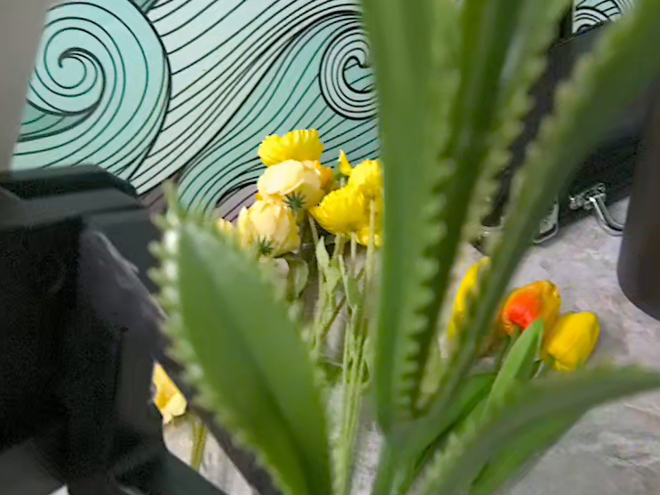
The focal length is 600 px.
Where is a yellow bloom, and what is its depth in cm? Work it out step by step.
Position in the image: (298, 145)
Edges: (258, 151), (322, 143)
Apparent size = sqrt((322 - 258)^2 + (151 - 143)^2) = 64 px
True size: about 5.9 cm
Distance = focal length * true size / apparent size = 600 * 5.9 / 64 = 55.3 cm
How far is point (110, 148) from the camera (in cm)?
60.4
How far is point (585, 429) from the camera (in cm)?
39.2
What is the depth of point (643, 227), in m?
0.416
